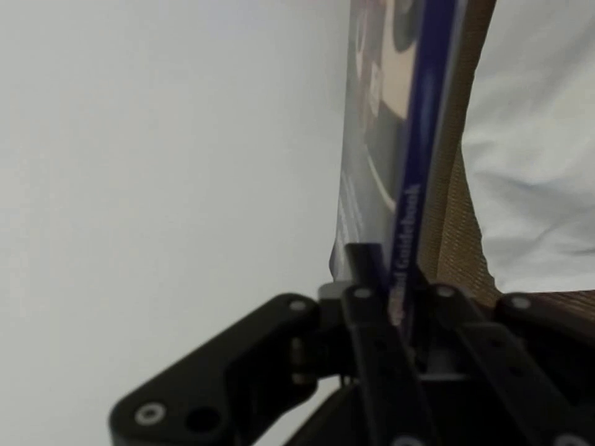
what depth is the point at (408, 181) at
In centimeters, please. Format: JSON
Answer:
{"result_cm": 11.3}
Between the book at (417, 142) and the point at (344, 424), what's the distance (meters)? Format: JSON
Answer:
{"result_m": 0.064}
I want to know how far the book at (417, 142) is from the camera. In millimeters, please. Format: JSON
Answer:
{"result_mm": 108}
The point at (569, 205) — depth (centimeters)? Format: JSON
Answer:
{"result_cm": 28.5}
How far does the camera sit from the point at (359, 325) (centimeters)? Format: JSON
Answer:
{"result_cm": 10.4}
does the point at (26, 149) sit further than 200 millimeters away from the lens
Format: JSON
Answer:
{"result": true}
